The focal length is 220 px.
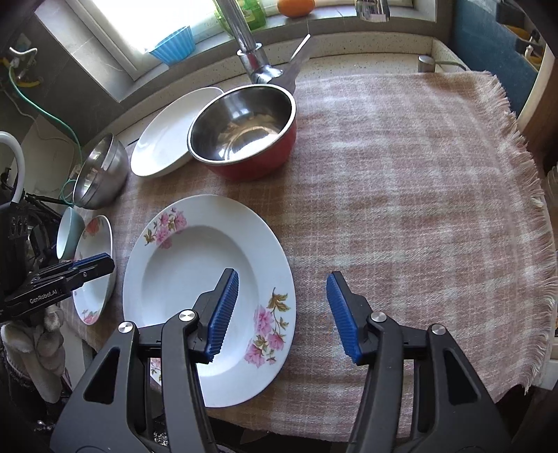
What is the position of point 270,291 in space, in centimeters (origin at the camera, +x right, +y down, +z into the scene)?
(-0.7, 5.2, 15.2)

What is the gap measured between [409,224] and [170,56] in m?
0.542

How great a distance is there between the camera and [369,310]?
8.1 centimetres

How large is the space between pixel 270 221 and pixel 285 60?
0.354 meters

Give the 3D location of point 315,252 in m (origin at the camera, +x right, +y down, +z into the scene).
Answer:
(0.029, 0.027, 0.180)

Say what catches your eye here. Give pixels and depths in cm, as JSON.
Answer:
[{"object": "pink-flower plate", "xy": [195, 264], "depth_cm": 19.6}, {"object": "tap", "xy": [251, 52], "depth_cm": 21.7}, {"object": "red bowl", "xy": [243, 136], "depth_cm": 22.5}, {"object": "pink checked cloth", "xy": [400, 194], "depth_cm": 17.3}]

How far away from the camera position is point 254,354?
13.9cm

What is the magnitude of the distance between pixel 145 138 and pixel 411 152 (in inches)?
15.56

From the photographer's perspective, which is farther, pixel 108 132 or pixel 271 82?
pixel 108 132

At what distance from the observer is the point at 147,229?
0.211m

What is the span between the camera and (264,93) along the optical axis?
20.2 centimetres

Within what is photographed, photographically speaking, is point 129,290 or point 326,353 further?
point 129,290

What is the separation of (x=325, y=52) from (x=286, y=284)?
1.382ft

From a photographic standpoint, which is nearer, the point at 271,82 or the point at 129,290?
the point at 129,290

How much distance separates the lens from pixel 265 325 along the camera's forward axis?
146 millimetres

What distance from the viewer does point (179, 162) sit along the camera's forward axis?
0.234 m

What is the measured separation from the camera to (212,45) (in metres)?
0.326

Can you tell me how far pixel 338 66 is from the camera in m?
0.305
